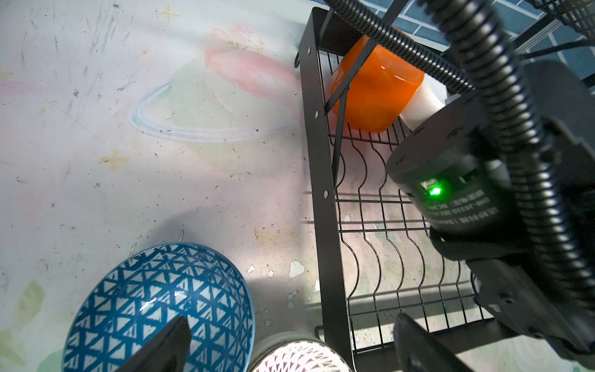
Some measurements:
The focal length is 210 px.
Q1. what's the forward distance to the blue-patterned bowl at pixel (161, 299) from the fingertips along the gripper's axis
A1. Around 65 mm

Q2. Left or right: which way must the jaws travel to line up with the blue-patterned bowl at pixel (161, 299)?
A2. Left

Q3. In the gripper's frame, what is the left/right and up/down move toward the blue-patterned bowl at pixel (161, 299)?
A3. 114 mm left, 68 mm down

